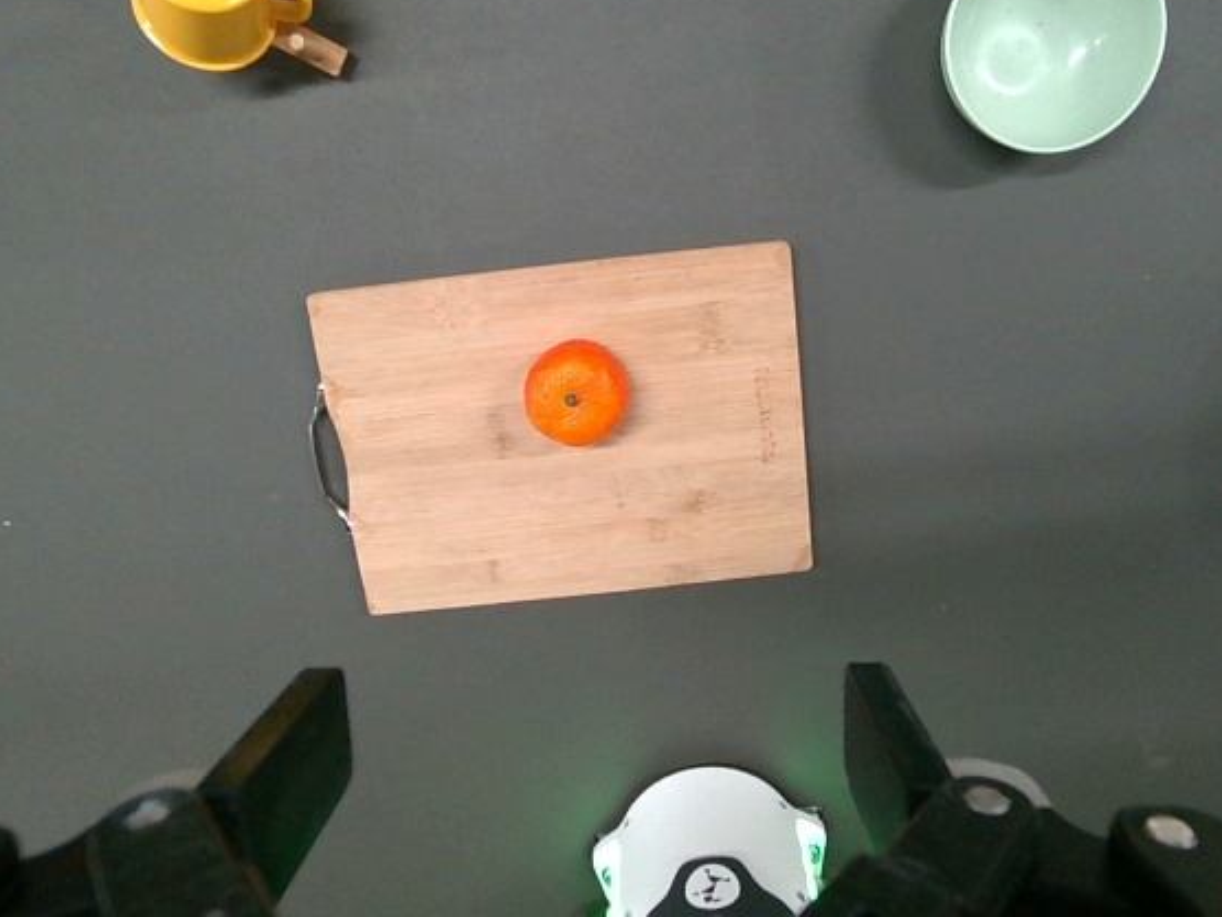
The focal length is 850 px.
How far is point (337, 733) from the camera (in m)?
0.144
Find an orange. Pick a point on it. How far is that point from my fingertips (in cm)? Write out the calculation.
Where the fingertips would meet: at (599, 720), depth ≈ 16.4 cm
Orange: at (574, 383), depth ≈ 53.8 cm
Ahead = object depth - fingertip depth = 53.8 - 16.4 = 37.4 cm
Right of the fingertips ≈ -3.9 cm
Down from the fingertips ≈ -7.2 cm
Distance = sqrt(ahead^2 + right^2 + down^2) = sqrt(37.4^2 + (-3.9)^2 + (-7.2)^2) = 38.3 cm
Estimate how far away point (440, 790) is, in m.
0.670
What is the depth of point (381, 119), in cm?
56.5
